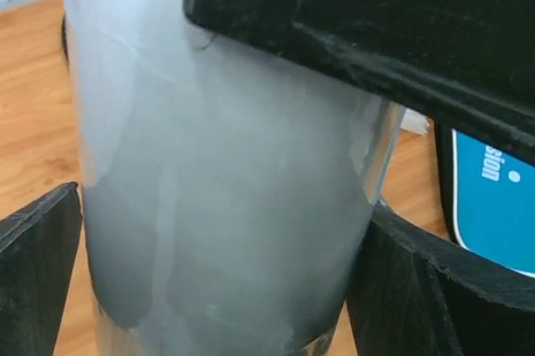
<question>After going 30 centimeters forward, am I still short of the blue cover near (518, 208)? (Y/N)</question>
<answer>N</answer>
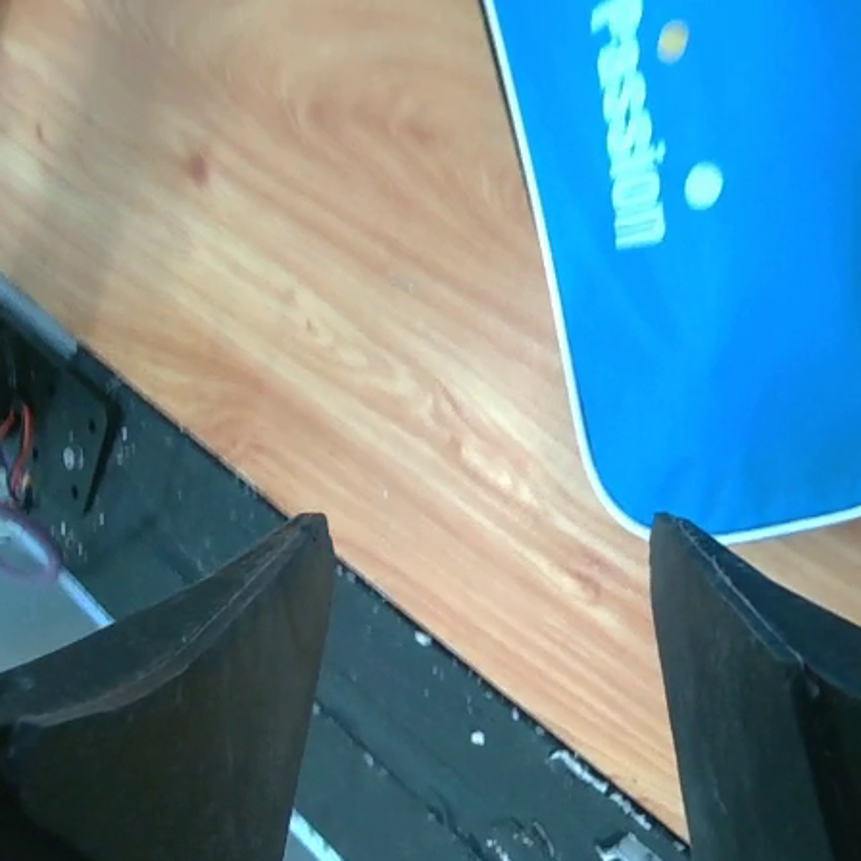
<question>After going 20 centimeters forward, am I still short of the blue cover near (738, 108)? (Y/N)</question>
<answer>N</answer>
